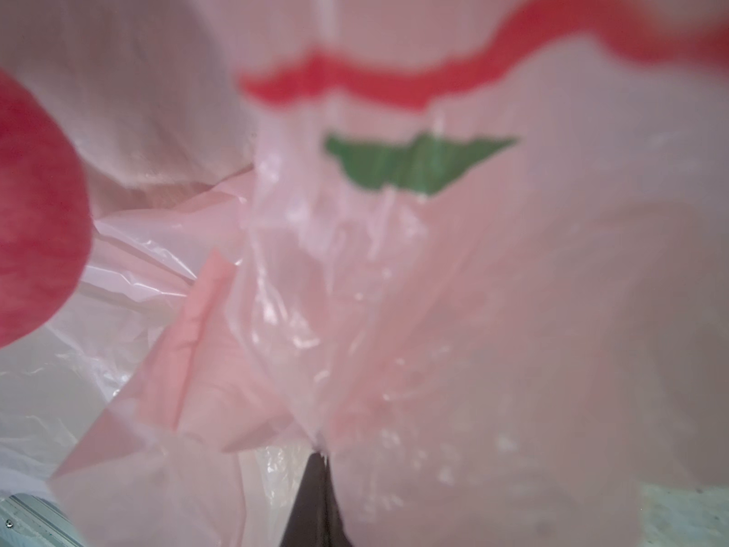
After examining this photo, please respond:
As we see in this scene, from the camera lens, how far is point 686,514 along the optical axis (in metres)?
0.113

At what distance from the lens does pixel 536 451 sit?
0.118 m

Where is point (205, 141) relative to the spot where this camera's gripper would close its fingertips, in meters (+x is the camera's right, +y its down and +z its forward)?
(-0.049, -0.101, 0.019)

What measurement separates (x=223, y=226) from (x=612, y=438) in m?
0.153

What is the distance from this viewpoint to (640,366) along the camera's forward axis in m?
0.105

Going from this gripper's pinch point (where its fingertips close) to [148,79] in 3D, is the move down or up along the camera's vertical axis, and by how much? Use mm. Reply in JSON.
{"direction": "up", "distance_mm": 126}

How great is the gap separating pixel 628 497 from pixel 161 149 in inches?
8.27

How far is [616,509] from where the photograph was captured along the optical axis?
11.7 cm

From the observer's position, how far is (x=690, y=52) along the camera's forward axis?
0.082 m

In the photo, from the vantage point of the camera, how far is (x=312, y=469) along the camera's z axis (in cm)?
7.9

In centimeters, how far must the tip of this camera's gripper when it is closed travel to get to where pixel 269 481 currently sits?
8.5

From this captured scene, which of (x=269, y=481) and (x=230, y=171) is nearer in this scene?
(x=230, y=171)

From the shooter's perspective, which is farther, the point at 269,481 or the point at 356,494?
the point at 269,481

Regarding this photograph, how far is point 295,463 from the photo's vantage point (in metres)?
0.144

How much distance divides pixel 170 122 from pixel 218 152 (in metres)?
0.026

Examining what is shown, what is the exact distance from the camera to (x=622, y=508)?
0.384 ft

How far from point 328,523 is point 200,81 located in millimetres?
134

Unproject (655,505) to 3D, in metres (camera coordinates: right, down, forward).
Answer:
(0.097, 0.073, 0.114)

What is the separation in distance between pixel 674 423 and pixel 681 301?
3.8 centimetres

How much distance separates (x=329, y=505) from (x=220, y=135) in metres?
0.115

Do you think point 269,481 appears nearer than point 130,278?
No

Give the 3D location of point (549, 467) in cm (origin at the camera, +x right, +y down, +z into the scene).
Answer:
(6.6, 6.6, 11.8)

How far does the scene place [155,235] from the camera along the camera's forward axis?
0.382 feet

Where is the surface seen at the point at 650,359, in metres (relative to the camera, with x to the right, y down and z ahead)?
(0.085, 0.024, 0.103)
